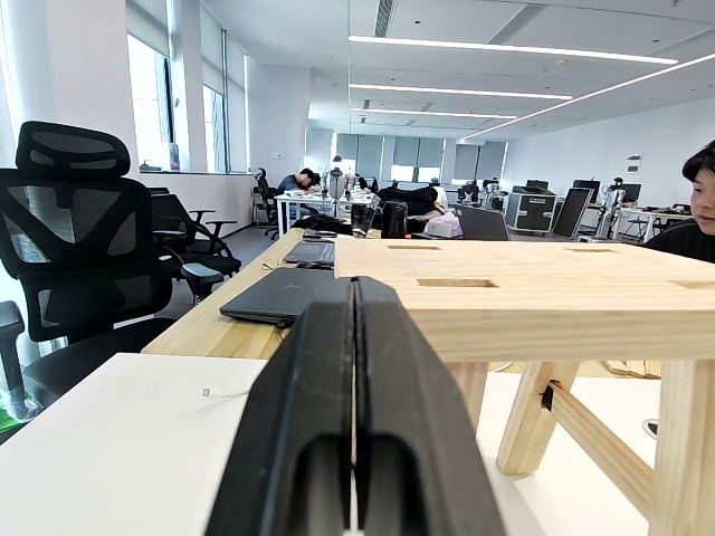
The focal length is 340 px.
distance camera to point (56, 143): 1048 millimeters
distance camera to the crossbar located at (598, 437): 226 millimeters
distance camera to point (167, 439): 354 millimeters
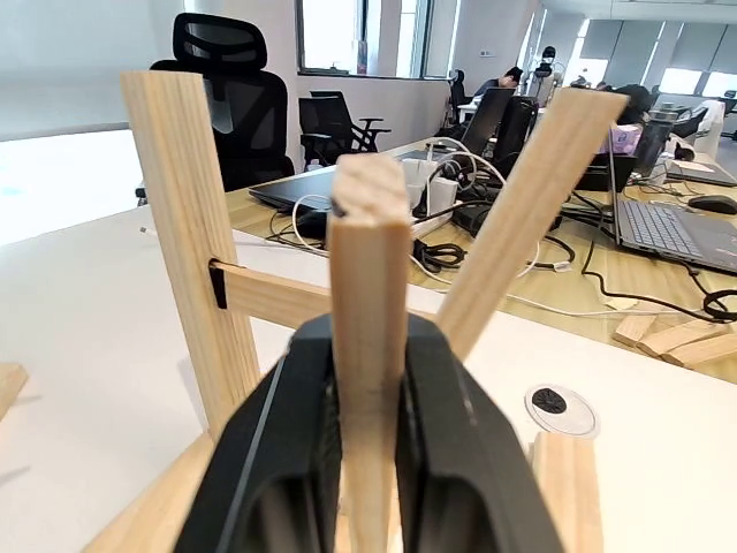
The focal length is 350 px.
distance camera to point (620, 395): 313 millimeters
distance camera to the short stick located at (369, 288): 61 millimeters
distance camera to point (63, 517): 207 millimeters
